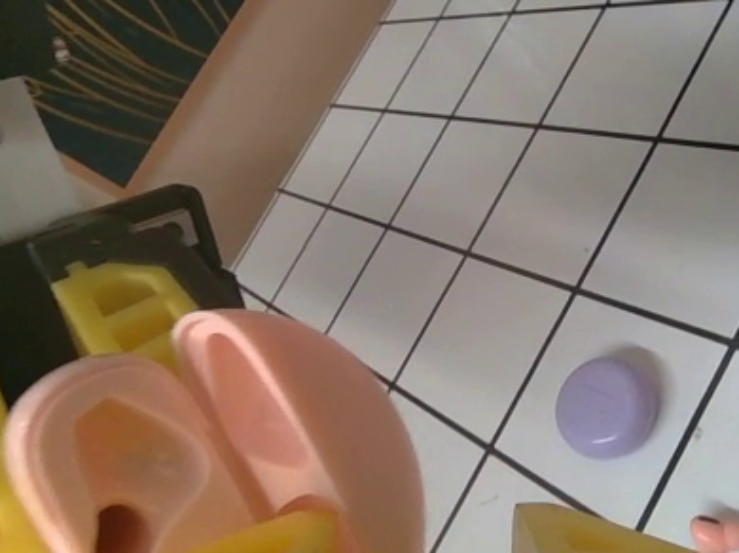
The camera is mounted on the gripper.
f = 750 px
**what is distance between point column 455, row 398 and point column 624, row 419
Give it in m.**
Around 0.126 meters

**How much distance separates the camera from point column 730, row 228? Give it in m.**
Around 0.360 meters

**What distance is there between point column 251, row 324 and point column 29, row 141? Give it in m.**
Around 0.099 meters

**Could you estimate how far point column 455, row 398 is from the camera? Give it in m.**
Around 0.444 meters

**What is the depth value of point column 624, row 419? Give it in m.**
Around 0.336 meters

**Identify whichever of point column 396, row 476 and point column 29, row 141 lies farther from the camera.**
Point column 29, row 141

